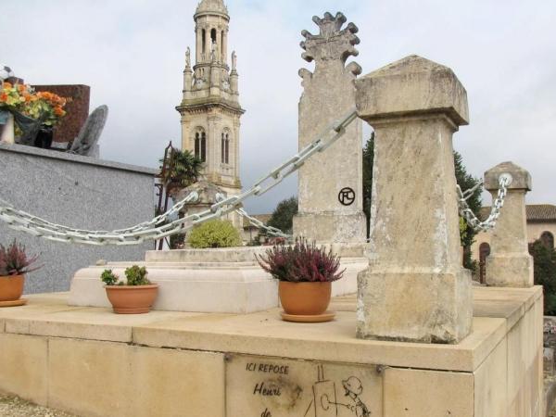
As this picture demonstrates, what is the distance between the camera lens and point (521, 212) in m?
8.39

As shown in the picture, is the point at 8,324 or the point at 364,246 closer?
the point at 8,324

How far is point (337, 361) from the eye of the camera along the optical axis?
3506 millimetres

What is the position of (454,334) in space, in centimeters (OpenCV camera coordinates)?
(97, 69, 341)

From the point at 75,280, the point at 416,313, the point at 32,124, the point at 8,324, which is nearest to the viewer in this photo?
the point at 416,313

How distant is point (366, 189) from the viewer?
33.3m

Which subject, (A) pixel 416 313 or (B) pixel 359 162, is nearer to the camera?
(A) pixel 416 313

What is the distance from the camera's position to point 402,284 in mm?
3601

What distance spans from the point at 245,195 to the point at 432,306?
2370 millimetres

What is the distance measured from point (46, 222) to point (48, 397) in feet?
7.76

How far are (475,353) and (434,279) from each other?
485 mm

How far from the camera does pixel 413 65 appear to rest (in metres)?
3.66

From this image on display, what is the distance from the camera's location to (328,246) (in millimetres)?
8414

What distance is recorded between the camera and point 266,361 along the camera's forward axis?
12.2ft

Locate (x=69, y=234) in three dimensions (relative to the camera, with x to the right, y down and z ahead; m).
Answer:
(-1.99, 0.25, 6.02)

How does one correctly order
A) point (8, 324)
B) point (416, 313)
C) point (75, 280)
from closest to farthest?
point (416, 313) → point (8, 324) → point (75, 280)

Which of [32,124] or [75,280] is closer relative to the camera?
[75,280]

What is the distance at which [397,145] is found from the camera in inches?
147

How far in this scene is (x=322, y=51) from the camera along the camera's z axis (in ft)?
31.2

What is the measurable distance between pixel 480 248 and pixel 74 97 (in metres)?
57.6

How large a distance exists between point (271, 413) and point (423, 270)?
1229 mm

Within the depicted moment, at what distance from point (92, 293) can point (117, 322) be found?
4.51ft

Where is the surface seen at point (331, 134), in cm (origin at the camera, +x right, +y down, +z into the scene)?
(82, -113, 961)
